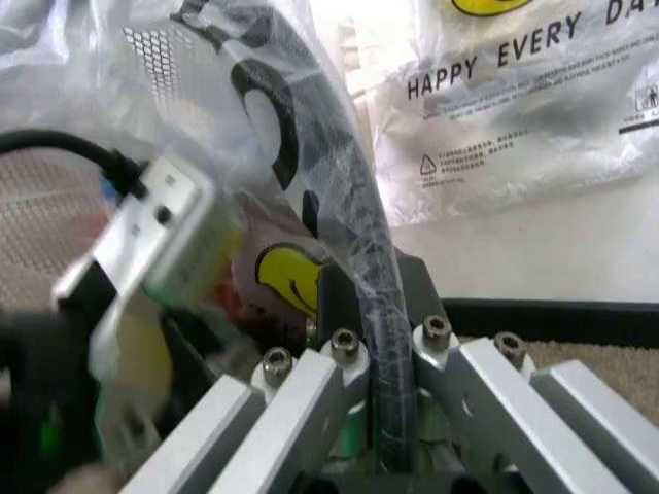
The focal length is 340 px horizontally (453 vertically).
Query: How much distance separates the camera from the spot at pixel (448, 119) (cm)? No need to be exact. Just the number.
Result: 34
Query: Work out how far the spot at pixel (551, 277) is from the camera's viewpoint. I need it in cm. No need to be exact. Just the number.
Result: 41
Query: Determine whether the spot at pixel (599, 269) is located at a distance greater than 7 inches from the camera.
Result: Yes.
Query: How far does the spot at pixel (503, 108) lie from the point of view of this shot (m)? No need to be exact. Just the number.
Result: 0.31
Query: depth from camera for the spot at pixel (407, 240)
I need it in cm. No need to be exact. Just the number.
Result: 45
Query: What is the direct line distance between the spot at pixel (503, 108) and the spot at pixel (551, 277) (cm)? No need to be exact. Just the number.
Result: 19
